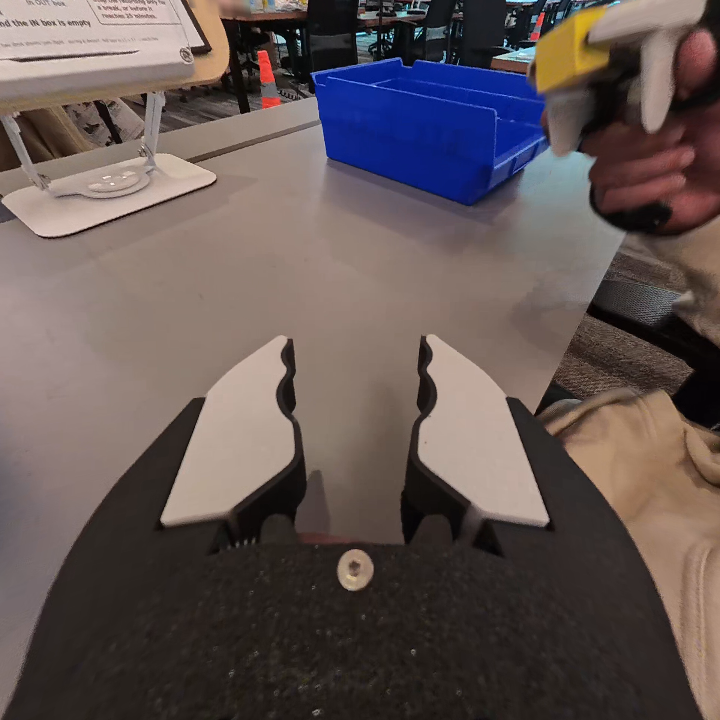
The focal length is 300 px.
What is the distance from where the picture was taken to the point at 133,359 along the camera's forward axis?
0.755 ft

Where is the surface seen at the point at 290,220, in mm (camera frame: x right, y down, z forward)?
(-85, -170, 368)

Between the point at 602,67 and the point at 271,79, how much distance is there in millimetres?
1906

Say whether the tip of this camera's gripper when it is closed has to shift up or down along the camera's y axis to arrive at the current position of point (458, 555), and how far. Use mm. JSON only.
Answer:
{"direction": "down", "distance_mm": 42}

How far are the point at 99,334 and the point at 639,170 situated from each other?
0.423m

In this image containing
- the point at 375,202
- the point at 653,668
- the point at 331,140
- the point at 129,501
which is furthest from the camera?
the point at 331,140

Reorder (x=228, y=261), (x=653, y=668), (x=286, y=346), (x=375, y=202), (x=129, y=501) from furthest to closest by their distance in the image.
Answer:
(x=375, y=202)
(x=228, y=261)
(x=286, y=346)
(x=129, y=501)
(x=653, y=668)

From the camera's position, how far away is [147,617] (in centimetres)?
4.4

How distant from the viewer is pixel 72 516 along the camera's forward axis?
0.162 meters

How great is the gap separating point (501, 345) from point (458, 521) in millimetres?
206

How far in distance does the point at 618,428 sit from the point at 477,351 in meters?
0.166

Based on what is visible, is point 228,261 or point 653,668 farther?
point 228,261

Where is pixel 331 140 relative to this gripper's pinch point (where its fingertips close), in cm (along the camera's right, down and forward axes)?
(-4.3, -33.3, 32.8)

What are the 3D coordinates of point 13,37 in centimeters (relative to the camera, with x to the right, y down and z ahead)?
(-28.6, -26.6, 25.0)

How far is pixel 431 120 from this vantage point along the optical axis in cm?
35.4

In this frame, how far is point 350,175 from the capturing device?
0.457m

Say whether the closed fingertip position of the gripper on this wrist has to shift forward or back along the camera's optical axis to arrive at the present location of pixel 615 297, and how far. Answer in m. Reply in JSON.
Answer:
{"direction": "forward", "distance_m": 0.193}

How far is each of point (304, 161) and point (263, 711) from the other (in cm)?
58.9

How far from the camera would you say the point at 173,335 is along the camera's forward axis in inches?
9.71

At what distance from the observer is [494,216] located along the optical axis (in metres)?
0.380

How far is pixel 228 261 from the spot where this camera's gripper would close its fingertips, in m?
0.235

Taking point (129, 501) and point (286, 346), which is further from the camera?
point (286, 346)

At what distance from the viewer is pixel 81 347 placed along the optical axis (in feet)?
0.777

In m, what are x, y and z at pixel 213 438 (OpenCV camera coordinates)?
(-0.038, 0.020, 0.077)

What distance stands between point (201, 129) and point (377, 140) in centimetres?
39.5

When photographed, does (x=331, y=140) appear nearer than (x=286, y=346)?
No

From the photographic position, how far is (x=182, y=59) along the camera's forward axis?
0.314 m
